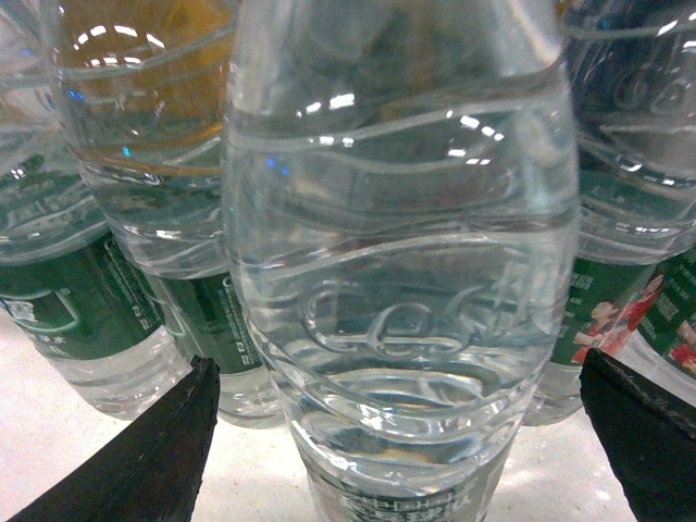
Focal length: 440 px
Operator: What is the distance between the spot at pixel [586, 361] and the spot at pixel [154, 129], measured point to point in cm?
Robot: 11.9 cm.
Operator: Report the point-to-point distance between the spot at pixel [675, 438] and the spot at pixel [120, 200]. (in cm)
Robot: 14.0 cm.
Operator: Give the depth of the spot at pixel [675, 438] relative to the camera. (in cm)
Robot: 7.4 cm.
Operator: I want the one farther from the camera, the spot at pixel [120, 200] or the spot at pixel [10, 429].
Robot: The spot at pixel [10, 429].
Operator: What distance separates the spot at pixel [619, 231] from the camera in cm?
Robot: 12.5 cm.
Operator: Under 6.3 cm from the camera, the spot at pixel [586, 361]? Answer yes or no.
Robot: No.
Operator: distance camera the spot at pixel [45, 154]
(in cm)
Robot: 12.6 cm.
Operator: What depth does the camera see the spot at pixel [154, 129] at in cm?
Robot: 11.1 cm.
